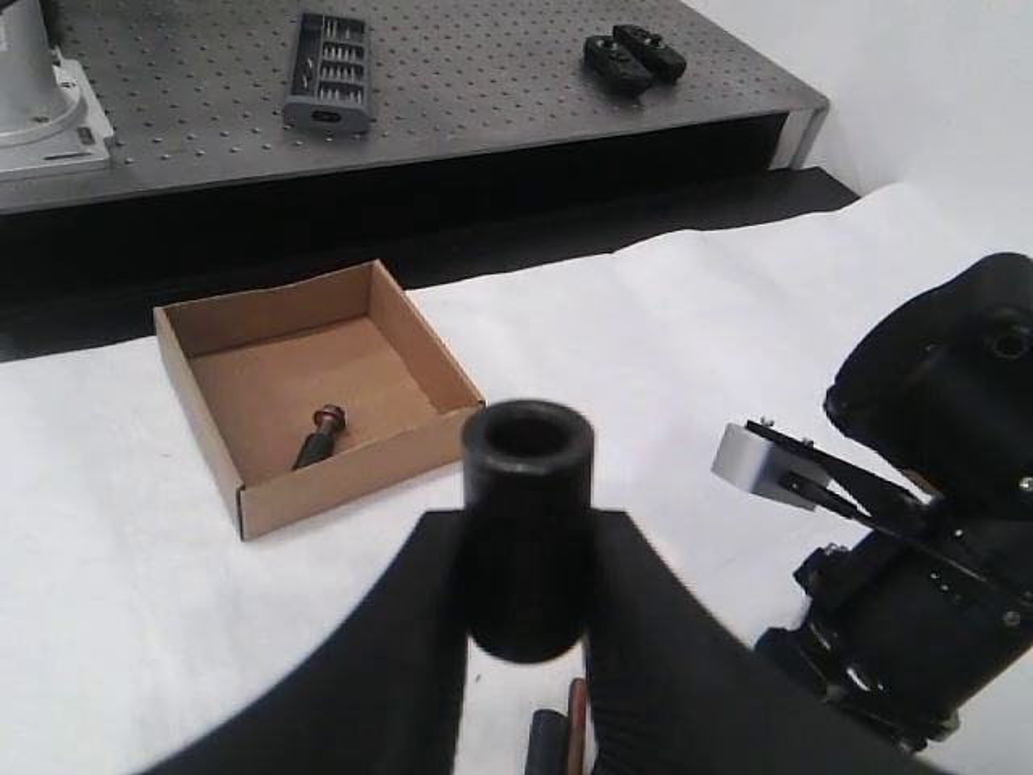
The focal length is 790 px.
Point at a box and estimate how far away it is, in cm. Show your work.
Position in the image: (347, 478)
Opposite edges: (200, 426), (437, 335)
Apparent size = √((437 − 200)² + (426 − 335)²) = 254 px
Actual size ≈ 15.2 cm
Depth = focal length × actual size / apparent size = 790 × 15.2 / 254 = 47.3 cm
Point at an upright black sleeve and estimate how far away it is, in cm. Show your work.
Position in the image: (528, 541)
Opposite edges: (517, 662), (534, 399)
Apparent size = √((534 − 517)² + (662 − 399)²) = 264 px
Actual size ≈ 3.7 cm
Depth = focal length × actual size / apparent size = 790 × 3.7 / 264 = 11.1 cm
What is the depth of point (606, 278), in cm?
66.7
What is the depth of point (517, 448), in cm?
11.3
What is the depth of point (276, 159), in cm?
60.9
